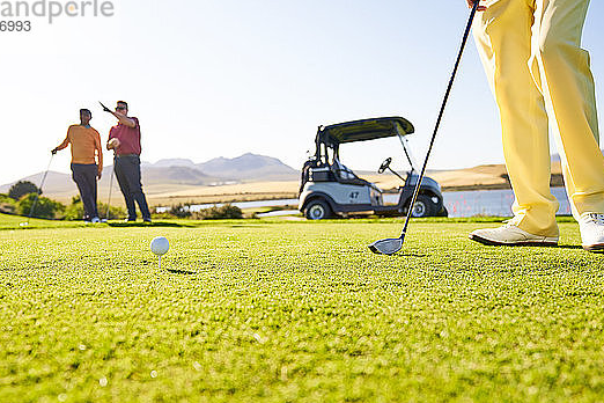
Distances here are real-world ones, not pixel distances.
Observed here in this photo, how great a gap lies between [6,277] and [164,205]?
17716mm

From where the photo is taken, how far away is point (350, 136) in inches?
472

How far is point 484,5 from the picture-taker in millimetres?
2788

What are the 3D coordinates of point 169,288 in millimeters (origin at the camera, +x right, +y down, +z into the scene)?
(-389, 256, 1395)

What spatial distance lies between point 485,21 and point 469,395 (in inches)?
101

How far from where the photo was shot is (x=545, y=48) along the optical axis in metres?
2.32

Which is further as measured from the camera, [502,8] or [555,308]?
[502,8]

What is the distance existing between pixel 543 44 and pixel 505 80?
362 millimetres

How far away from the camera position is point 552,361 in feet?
2.68

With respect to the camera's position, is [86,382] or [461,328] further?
[461,328]

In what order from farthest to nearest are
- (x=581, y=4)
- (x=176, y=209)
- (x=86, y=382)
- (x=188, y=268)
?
(x=176, y=209) → (x=581, y=4) → (x=188, y=268) → (x=86, y=382)

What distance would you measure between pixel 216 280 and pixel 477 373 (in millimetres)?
934

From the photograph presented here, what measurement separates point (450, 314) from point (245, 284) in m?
0.62

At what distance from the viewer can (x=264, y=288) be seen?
1375 millimetres

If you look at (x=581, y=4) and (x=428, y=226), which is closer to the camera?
(x=581, y=4)

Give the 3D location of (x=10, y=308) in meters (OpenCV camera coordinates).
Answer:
(-0.72, 0.26, 1.17)

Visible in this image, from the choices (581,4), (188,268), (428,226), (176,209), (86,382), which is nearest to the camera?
(86,382)

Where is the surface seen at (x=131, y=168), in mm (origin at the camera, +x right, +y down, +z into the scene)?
(-2837, -547, 7897)

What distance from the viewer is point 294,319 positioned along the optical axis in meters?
1.07

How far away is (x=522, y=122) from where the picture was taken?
2.63 m

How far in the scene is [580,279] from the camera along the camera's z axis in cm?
150

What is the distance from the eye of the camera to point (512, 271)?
1.67m

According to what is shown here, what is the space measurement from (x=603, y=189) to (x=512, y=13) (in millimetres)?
1046
